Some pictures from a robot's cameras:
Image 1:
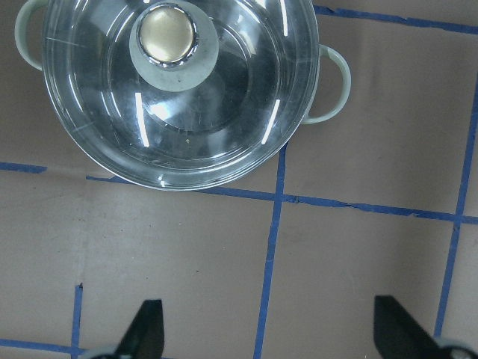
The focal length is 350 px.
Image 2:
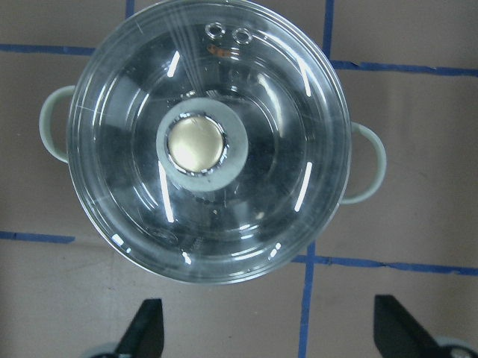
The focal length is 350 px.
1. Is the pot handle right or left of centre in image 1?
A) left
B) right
B
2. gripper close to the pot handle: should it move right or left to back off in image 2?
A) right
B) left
A
